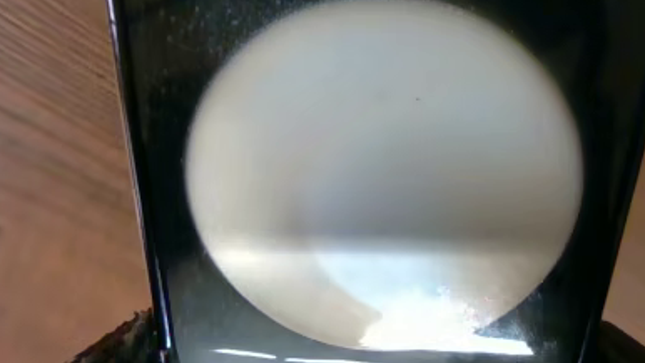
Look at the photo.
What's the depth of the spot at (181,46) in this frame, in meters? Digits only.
0.073
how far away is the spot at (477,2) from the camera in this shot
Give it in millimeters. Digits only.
65
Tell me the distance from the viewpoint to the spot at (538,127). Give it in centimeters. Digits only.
7.0
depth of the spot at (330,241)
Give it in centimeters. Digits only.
7.9
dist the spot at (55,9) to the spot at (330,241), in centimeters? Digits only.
10.3
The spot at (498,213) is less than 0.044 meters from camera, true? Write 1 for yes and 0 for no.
0
